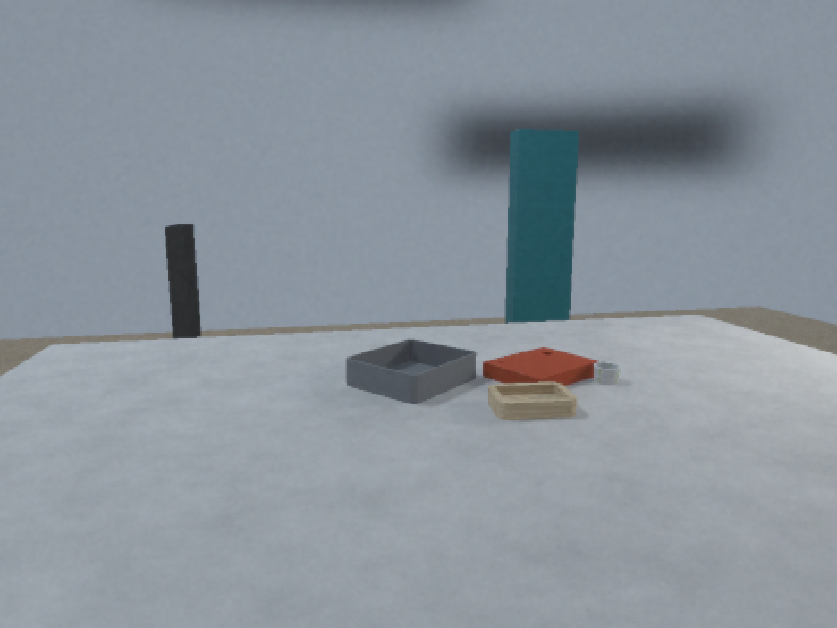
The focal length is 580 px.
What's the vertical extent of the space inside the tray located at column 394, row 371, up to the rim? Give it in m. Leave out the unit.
0.032
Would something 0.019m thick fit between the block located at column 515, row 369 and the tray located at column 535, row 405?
no
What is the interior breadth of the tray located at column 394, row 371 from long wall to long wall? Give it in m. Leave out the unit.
0.109
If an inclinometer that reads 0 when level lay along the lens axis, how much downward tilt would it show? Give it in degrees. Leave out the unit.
11
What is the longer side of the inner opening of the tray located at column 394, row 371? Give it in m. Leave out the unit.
0.125
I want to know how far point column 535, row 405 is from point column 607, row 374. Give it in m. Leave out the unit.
0.158
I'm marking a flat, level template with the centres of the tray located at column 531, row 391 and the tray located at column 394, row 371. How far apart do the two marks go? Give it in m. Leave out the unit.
0.164
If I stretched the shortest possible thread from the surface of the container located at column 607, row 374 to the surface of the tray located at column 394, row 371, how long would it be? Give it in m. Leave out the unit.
0.149
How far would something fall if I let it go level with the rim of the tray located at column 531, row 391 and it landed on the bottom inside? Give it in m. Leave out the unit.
0.011
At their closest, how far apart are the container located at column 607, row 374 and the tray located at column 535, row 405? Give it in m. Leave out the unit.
0.083
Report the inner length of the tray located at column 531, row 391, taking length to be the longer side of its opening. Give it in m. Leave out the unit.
0.071
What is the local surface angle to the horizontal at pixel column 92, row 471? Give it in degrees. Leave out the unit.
0
